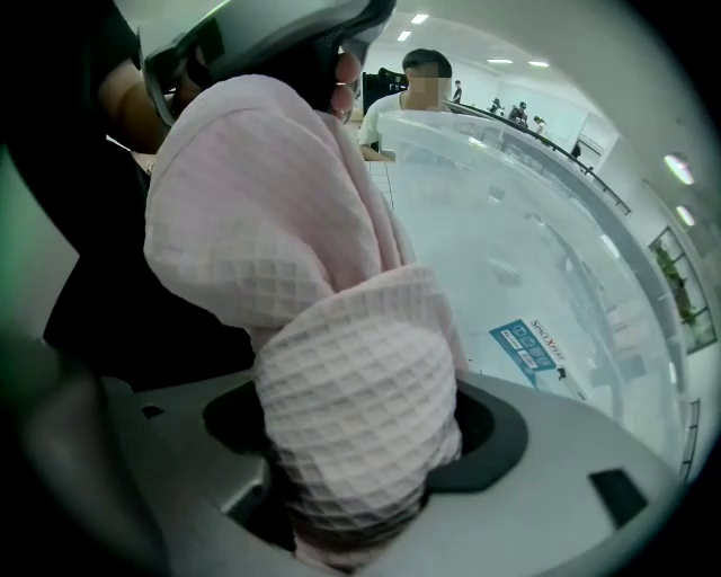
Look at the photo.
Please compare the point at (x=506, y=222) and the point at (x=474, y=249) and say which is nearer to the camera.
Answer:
point at (x=474, y=249)
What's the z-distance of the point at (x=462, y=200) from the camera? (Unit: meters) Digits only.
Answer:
0.526
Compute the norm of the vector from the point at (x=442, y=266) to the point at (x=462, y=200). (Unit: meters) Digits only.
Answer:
0.341
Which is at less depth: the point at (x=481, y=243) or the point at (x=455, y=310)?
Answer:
point at (x=455, y=310)
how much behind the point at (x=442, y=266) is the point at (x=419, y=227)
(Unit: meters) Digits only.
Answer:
0.069
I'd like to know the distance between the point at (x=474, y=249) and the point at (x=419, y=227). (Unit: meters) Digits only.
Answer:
0.169
